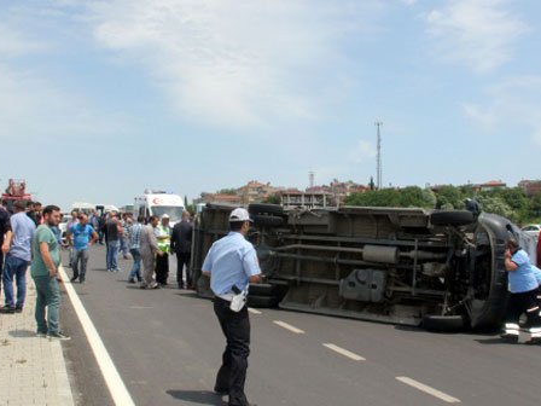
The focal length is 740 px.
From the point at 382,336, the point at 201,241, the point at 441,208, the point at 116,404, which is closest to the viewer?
the point at 116,404

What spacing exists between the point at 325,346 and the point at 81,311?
490 cm

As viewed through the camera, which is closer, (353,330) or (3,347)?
(3,347)

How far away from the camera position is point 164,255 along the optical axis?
18307mm

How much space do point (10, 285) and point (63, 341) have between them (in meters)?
2.76

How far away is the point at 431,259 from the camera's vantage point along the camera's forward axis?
40.5 feet

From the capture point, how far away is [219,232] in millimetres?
16173

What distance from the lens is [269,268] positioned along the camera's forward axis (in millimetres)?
14595

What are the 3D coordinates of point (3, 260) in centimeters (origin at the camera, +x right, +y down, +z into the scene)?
(-404, 87, 1106)

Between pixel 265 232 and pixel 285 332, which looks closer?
pixel 285 332

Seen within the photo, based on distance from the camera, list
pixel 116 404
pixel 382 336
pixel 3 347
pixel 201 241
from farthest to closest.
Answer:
pixel 201 241 → pixel 382 336 → pixel 3 347 → pixel 116 404

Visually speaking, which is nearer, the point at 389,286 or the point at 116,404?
the point at 116,404

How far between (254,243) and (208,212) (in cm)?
192

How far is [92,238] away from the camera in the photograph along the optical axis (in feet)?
61.1

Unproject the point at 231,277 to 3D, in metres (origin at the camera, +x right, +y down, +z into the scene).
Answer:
(-0.36, 0.68, 6.71)

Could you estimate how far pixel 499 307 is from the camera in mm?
11499

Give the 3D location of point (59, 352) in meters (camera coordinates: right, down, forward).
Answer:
(-2.47, 1.75, 8.58)

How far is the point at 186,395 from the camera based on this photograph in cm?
703

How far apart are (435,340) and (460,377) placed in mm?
2793

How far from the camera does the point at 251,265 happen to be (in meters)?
6.67

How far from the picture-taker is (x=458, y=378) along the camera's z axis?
8.10 m

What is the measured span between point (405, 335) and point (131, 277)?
9.20 meters

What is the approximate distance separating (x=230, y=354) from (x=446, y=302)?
20.3 ft
